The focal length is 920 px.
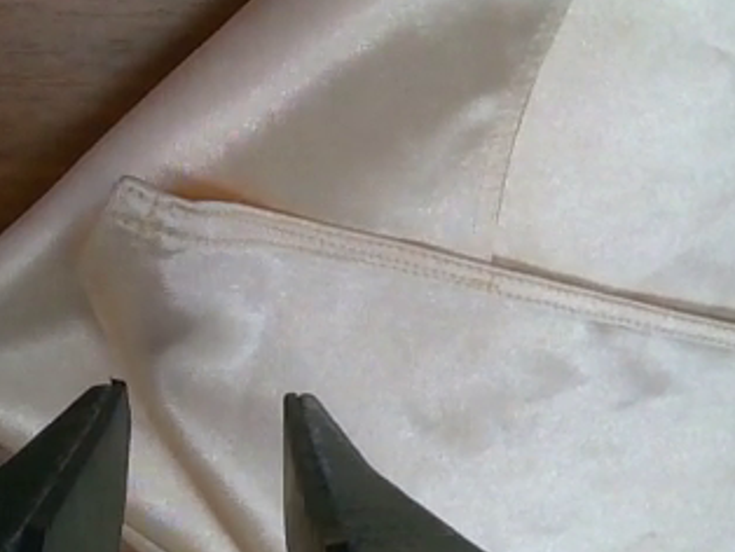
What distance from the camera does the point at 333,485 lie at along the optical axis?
102 mm

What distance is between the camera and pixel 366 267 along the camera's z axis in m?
0.219

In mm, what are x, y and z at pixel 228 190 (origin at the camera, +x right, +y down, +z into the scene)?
(-28, -17, 179)

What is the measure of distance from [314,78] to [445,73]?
0.036 meters

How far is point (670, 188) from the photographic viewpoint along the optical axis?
25.7cm

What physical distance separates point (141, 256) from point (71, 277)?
0.55 inches

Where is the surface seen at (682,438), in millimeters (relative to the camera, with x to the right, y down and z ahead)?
(95, 50, 292)

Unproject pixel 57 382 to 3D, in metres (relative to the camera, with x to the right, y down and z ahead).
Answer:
(-0.063, 0.022, 0.179)

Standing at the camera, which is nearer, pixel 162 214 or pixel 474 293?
pixel 162 214

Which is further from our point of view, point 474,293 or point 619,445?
point 619,445

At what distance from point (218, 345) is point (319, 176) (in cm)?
4.3

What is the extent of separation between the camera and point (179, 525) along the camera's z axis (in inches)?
8.56

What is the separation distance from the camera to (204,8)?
0.184m

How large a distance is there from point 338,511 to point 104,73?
0.117m

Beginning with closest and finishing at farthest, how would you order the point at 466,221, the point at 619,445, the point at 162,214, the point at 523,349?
the point at 162,214
the point at 466,221
the point at 523,349
the point at 619,445

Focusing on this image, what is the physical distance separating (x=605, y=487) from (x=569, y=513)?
1.4 cm

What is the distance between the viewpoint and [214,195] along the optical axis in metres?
0.177

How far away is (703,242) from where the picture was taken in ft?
0.883

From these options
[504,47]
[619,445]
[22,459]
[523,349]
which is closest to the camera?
[22,459]

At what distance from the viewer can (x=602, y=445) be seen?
0.277 meters

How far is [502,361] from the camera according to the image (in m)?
0.248

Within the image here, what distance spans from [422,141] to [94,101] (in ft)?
0.246
